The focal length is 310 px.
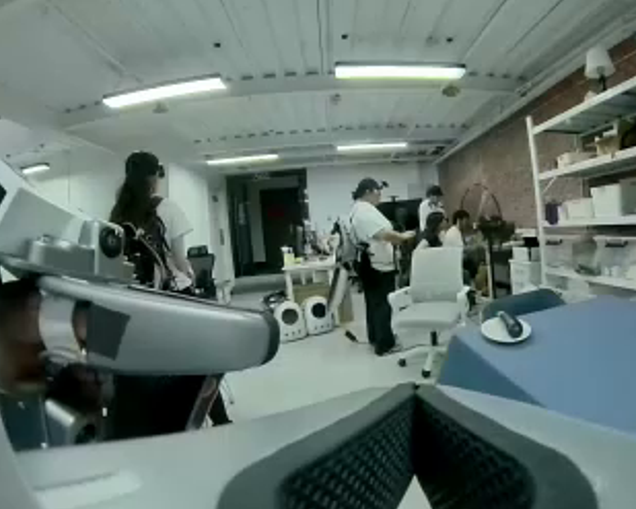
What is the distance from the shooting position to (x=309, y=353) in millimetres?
2987

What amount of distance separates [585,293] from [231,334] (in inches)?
98.84

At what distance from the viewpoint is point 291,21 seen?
89.15 inches

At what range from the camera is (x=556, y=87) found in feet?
7.670

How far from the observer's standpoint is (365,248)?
2587 mm

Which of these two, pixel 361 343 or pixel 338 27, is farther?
pixel 361 343

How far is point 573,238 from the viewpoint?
1.779 metres

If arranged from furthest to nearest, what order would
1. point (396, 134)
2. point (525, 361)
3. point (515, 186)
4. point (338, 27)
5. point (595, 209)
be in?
1. point (396, 134)
2. point (515, 186)
3. point (338, 27)
4. point (595, 209)
5. point (525, 361)

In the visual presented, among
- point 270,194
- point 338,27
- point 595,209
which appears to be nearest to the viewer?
point 595,209

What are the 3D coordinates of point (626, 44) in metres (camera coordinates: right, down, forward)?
(2.321, -1.722, 1.355)

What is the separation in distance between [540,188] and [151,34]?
3598mm

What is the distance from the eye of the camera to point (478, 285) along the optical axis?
355.2cm

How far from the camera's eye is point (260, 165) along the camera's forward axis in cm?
558.6

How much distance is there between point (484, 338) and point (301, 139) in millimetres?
4996

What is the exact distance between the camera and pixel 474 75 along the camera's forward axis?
298.1 centimetres

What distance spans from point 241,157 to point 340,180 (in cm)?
172.5

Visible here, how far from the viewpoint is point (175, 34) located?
7.658 ft

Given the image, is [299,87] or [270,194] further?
[270,194]

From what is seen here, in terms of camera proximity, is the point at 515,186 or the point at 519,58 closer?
the point at 519,58

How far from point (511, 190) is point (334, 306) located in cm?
279.2

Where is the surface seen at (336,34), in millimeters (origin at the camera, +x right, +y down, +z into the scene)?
(63, -1941, 2437)

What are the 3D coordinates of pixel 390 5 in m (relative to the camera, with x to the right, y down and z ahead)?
(0.445, -1.954, 1.992)

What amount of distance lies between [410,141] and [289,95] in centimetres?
230.5
